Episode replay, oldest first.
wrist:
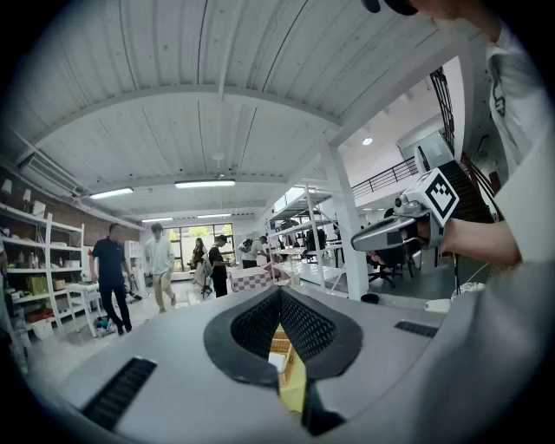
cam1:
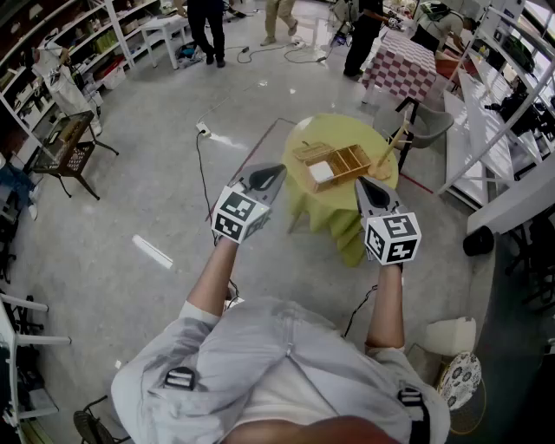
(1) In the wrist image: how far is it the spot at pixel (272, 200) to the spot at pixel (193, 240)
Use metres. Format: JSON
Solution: {"value_m": 4.00}
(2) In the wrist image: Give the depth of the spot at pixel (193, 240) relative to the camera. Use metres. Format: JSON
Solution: {"value_m": 5.23}
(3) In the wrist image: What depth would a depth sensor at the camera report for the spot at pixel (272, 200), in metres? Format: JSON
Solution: {"value_m": 4.72}
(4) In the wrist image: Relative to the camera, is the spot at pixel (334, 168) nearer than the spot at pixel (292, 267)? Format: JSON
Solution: {"value": true}
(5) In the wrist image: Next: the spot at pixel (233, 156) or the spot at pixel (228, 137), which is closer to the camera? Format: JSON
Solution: {"value": "spot at pixel (228, 137)"}
